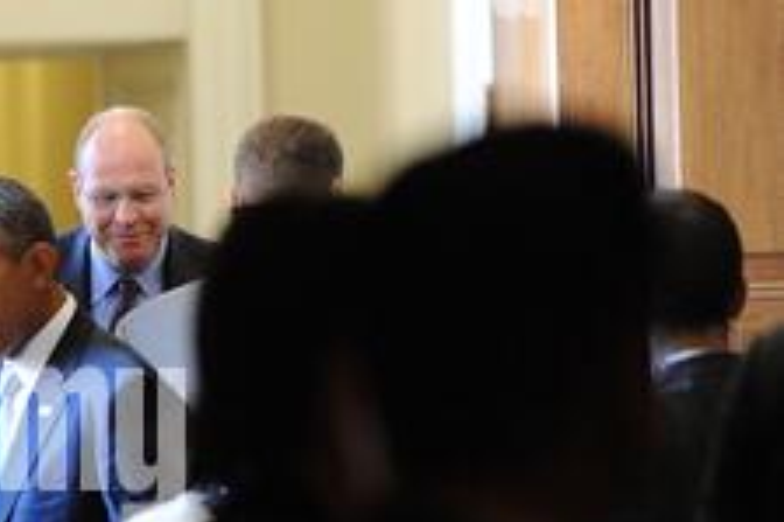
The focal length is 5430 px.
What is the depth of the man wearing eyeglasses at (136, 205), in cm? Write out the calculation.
Edges: (112, 106), (112, 331)
True size ≈ 38.8 cm
Size in pixels = 331 − 106 = 225 px
Distance = focal length × true size ÷ size in pixels = 5430 × 38.8 ÷ 225 = 936.4 cm
